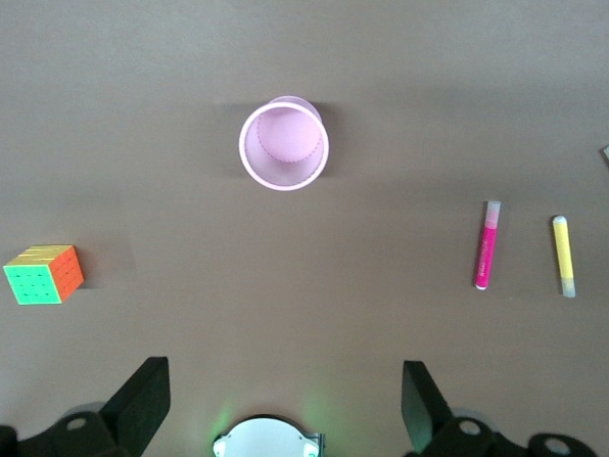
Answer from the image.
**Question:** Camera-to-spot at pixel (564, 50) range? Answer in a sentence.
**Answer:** The spot at pixel (564, 50) appears at a camera distance of 44.3cm.

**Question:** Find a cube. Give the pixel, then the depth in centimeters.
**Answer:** (44, 275), 51.2cm

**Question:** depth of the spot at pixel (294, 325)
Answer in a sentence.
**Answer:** The spot at pixel (294, 325) appears at a camera distance of 60.5cm.

